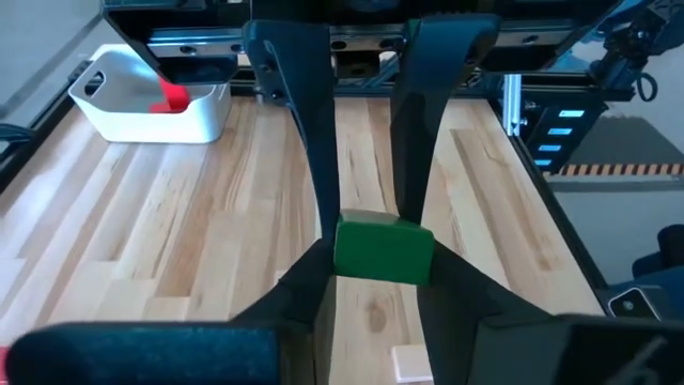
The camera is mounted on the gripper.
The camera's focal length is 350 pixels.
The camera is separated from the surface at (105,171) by 48.2 cm.
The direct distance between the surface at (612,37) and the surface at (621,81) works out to 8.5 cm.
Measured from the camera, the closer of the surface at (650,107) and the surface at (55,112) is the surface at (55,112).
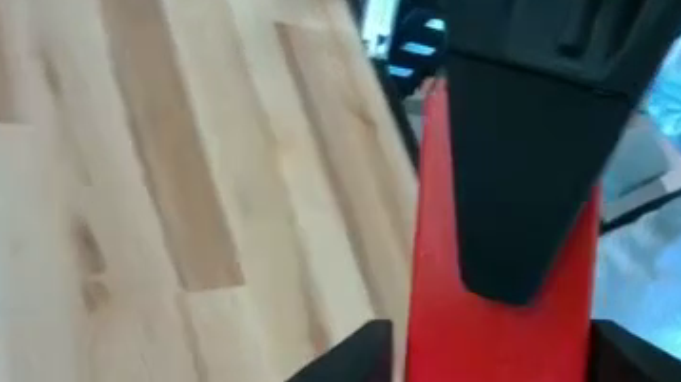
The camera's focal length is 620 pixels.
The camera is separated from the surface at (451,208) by 10.1 cm.
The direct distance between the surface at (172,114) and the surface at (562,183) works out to 35.2 cm.
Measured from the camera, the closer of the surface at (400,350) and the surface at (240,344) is the surface at (240,344).
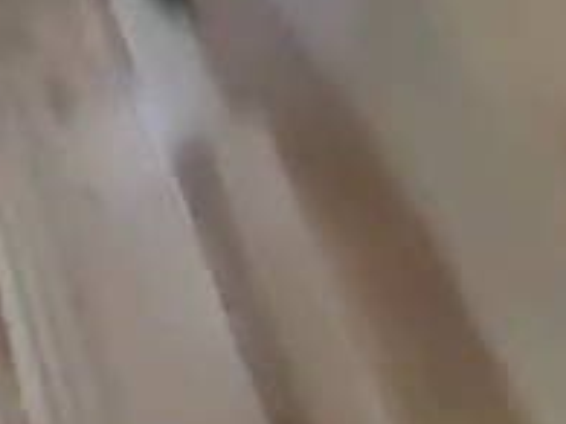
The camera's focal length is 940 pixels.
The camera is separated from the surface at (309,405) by 34.5 cm.
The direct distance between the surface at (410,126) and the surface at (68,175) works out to 15.2 cm.
